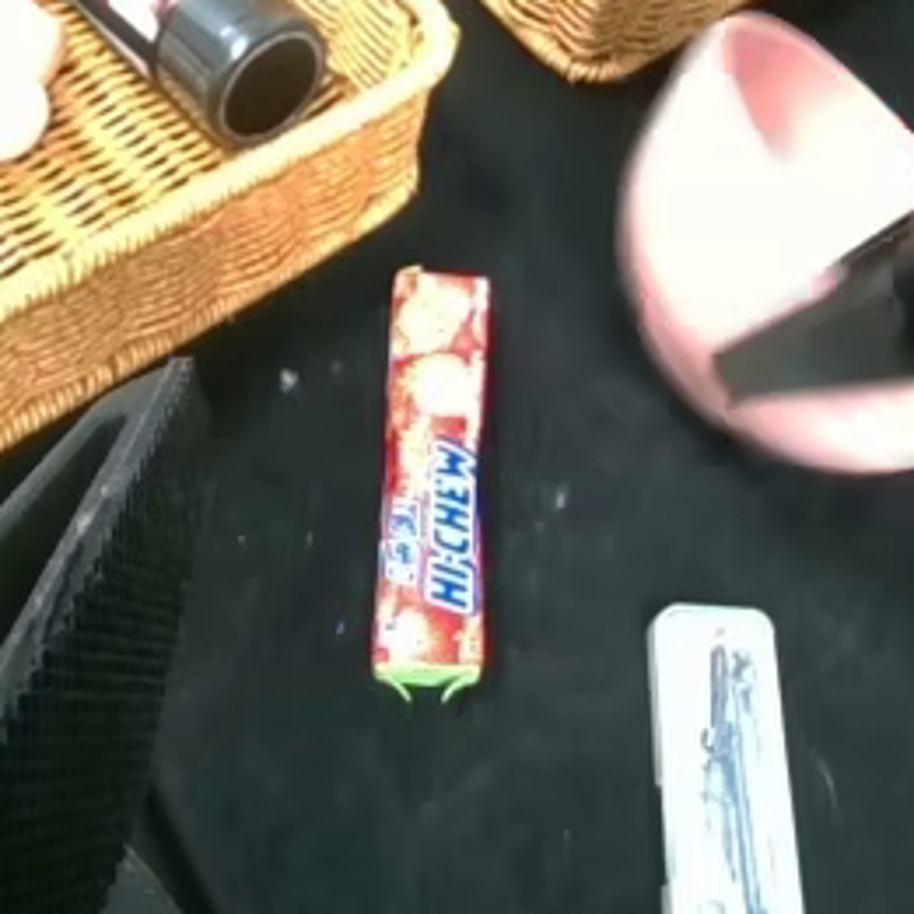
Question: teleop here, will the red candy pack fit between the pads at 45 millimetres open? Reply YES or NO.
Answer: YES

